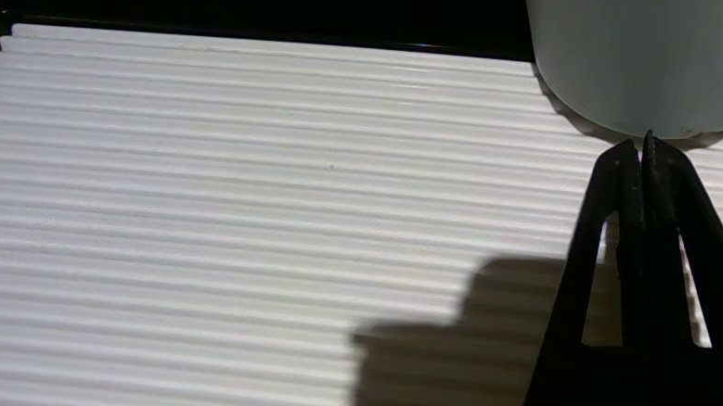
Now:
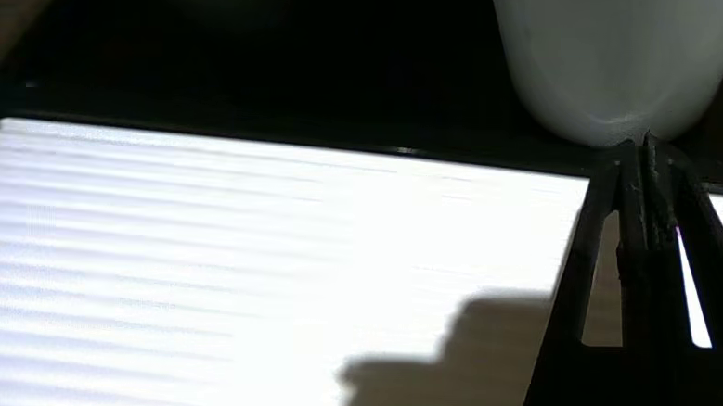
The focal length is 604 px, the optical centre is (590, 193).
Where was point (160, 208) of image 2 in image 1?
[177, 107]
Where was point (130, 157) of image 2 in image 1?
[144, 58]
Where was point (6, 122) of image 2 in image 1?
[18, 28]
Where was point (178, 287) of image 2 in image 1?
[200, 182]
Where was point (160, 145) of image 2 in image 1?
[174, 46]
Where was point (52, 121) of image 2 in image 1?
[64, 27]
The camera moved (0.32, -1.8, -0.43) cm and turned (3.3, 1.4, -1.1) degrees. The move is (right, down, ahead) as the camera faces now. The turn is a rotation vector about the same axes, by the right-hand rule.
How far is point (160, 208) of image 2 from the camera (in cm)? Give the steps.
Same point in image 1: (177, 107)
Lens distortion: small
Without the rotation = (177, 107) rotated by (-3.3, -1.4, 1.1) degrees = (159, 133)
Shift in y = 133 - 208 = -75 px
Pixels from centre = 133 - 193 = -60 px
Depth = (focal length · move down - pixels from centre · move ahead) / shift = (604 · (-1.8) - (-60) · (-0.43)) / (-75) = (-1087.2 - 25.8) / (-75) = -1113 / (-75) = 14.8 cm
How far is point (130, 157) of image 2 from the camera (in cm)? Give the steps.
Same point in image 1: (144, 58)
Lens distortion: small
Without the rotation = (144, 58) rotated by (-3.3, -1.4, 1.1) degrees = (129, 83)
Shift in y = 83 - 157 = -74 px
Pixels from centre = 83 - 193 = -110 px
Depth = (focal length · move down - pixels from centre · move ahead) / shift = (604 · (-1.8) - (-110) · (-0.43)) / (-74) = (-1087.2 - 47.3) / (-74) = -1134.5 / (-74) = 15.3 cm
